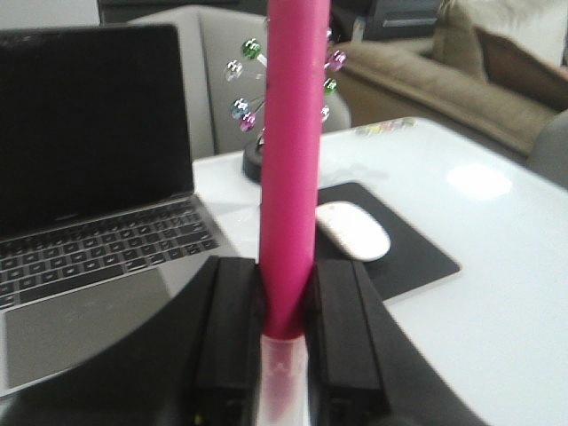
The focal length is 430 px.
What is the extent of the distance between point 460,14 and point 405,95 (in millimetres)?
407

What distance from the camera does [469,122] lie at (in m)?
1.20

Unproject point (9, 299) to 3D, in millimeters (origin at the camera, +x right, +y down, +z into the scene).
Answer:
(-251, 97, 399)

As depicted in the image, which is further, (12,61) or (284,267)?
(12,61)

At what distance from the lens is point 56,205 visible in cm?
49.1

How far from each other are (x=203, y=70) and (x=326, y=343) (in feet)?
2.66

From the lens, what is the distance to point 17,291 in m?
0.41

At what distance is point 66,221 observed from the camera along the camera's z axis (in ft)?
1.64

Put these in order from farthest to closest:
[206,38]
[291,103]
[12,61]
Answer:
1. [206,38]
2. [12,61]
3. [291,103]

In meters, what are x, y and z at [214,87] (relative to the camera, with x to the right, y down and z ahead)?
(-0.136, -0.205, 0.843)

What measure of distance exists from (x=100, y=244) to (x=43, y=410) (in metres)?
0.45

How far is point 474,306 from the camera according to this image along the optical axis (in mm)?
448

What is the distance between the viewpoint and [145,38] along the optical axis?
476mm

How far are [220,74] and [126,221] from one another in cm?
42.3

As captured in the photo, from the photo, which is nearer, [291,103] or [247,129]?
[291,103]

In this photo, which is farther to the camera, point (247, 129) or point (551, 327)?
point (247, 129)

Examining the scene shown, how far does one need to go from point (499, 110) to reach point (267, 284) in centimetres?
121.6

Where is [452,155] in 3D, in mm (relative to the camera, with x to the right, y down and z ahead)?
(283, -63, 740)

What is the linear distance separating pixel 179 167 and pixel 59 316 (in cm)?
22.4

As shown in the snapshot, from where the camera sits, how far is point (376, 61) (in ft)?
4.82

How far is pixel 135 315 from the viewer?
0.40 metres

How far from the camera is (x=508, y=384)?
373mm

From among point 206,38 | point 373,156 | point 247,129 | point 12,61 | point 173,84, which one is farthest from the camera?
point 206,38
